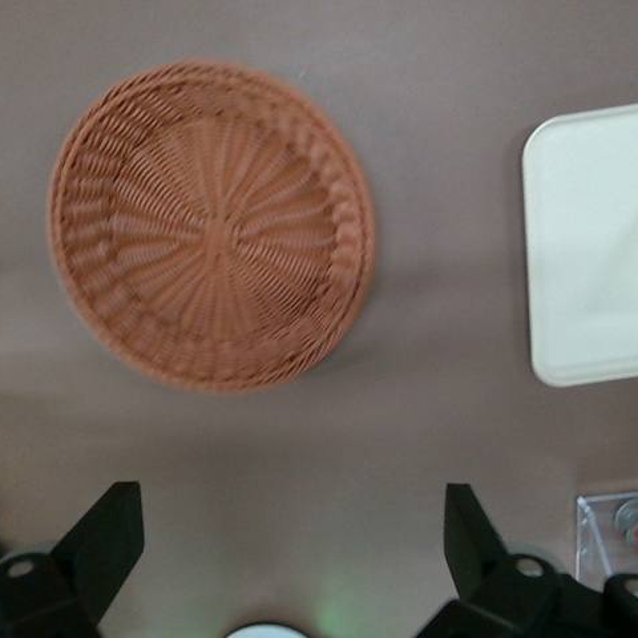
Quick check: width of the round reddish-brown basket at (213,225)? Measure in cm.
28.9
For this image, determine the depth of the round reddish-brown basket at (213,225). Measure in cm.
49.4
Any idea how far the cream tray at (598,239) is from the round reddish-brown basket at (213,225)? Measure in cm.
37.5
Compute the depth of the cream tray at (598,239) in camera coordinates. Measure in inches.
19.8
